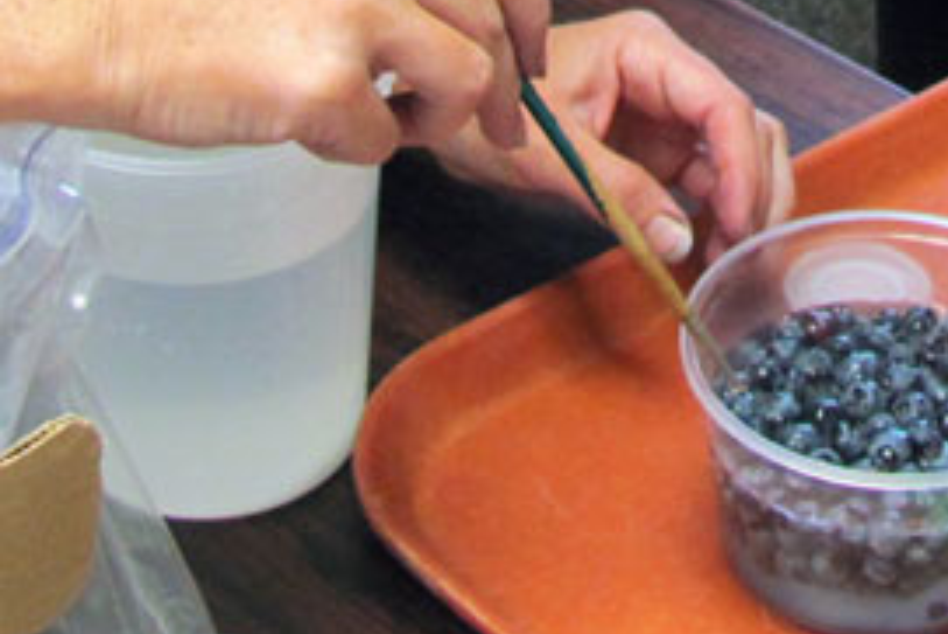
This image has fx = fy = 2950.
the wooden stir stick near (620, 222) real width - 0.6 centimeters.
the clear plastic pitcher near (229, 317) width across - 9.9 centimeters.
direct distance the wooden stir stick near (620, 222)–the clear plastic cup near (876, 513) - 12.8 centimeters.
